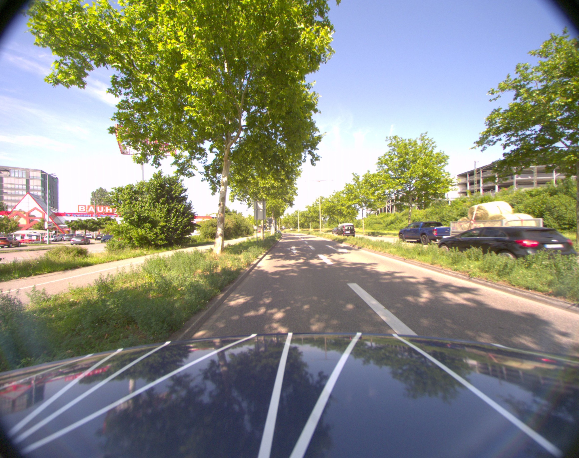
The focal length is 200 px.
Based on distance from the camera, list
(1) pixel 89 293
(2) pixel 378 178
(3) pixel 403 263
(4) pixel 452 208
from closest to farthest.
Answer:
(1) pixel 89 293, (3) pixel 403 263, (2) pixel 378 178, (4) pixel 452 208

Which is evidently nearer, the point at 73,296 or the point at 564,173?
the point at 73,296

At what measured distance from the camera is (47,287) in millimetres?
6378

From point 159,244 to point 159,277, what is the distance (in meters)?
11.9

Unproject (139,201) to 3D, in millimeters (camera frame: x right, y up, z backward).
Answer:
(-12459, 2459, -16734)

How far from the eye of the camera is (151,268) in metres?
5.97

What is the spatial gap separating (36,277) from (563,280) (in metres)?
14.9

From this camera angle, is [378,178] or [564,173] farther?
[378,178]

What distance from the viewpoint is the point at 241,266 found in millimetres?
7782

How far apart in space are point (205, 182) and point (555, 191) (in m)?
37.8

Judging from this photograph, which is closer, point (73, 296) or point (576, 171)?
point (73, 296)

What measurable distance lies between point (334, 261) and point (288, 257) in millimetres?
2769

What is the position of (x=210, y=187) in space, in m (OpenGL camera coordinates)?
(-5.25, 2.86, -13.27)

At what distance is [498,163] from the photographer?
13.8 meters

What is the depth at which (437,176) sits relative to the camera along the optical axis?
68.6ft

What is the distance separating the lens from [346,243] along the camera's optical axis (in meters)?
17.3

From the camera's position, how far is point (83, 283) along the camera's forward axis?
6.70 meters

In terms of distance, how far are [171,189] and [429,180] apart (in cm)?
2638

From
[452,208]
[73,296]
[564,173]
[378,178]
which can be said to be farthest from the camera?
[452,208]

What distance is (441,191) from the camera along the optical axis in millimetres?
20974

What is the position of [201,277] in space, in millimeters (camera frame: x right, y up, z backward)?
(-2520, -1298, -5766)

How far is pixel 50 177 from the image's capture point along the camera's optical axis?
35169 millimetres

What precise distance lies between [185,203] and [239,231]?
23.9 meters
